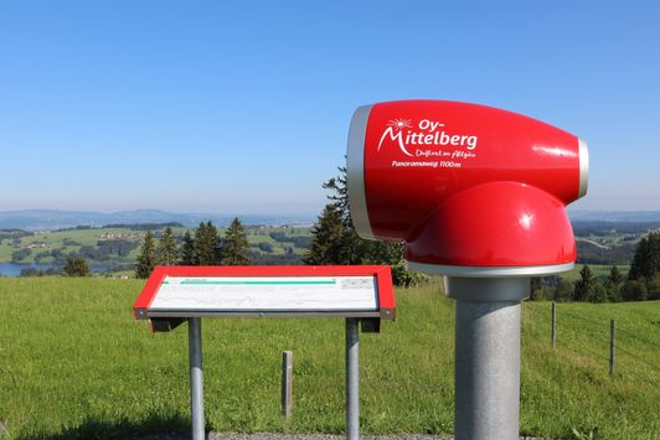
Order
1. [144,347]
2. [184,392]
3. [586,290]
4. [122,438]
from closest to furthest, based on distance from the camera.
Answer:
[122,438]
[184,392]
[144,347]
[586,290]

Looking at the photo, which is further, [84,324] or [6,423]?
[84,324]

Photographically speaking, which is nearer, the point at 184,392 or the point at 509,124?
the point at 509,124

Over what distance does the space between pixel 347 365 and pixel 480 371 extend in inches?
56.1

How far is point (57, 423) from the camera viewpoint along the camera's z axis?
214 inches

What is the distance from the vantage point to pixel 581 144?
234 cm

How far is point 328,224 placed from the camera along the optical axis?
41851mm

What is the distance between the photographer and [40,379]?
26.1 ft

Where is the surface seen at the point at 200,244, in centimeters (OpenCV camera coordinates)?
(-1333, 255, 5594)

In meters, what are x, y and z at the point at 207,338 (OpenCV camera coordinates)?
(-2.44, 2.38, 10.85)

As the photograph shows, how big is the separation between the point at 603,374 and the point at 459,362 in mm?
7517

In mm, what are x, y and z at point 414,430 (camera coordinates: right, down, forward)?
(815, 2020, 5166)

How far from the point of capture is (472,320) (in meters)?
2.29

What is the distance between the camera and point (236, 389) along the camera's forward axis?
7278 mm

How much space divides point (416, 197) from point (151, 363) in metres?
7.74

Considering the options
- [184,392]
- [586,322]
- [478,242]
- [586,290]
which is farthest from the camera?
[586,290]

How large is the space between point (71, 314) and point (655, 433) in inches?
488

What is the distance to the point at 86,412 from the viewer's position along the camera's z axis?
240 inches

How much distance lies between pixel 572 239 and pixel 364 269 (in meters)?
1.48

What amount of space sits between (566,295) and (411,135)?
77.4 m

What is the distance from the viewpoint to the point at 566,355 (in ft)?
32.4

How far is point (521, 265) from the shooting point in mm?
2177

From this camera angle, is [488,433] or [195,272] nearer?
[488,433]
